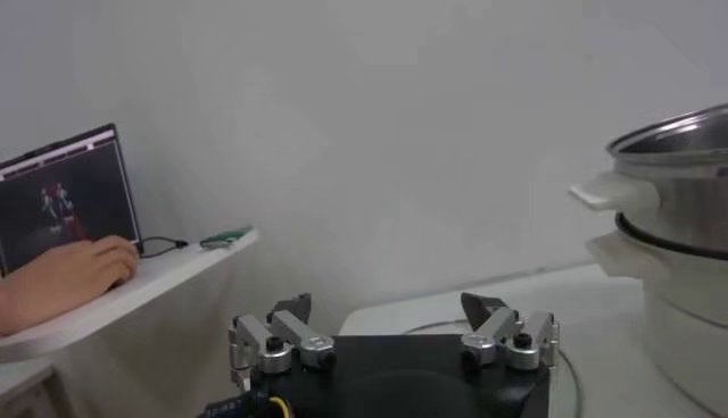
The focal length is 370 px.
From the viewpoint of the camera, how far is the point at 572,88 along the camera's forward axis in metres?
0.573

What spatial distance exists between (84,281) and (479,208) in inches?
22.00

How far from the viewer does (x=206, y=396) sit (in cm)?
85.5

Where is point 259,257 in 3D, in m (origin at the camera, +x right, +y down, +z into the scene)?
(-0.218, 0.091, 0.756)

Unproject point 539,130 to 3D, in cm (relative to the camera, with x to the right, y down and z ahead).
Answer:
(27.6, -13.2, 59.6)

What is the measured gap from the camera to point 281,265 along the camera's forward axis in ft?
2.456

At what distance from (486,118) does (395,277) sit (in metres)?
0.323

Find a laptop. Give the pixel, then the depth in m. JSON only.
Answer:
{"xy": [69, 193], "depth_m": 0.712}

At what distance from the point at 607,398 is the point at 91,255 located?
551 millimetres

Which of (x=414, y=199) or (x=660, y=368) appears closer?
(x=660, y=368)

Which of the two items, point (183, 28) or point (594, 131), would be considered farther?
point (183, 28)

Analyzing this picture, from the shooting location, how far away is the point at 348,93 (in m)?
0.651

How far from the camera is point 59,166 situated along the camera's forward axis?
2.335ft

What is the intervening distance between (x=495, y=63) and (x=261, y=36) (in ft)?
1.337

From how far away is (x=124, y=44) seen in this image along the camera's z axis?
72.6 cm

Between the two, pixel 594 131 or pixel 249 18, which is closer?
pixel 594 131

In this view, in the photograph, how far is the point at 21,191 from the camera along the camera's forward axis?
2.427 feet

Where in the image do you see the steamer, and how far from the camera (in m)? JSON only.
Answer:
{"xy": [677, 228], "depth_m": 0.270}

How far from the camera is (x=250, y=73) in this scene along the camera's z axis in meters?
0.682
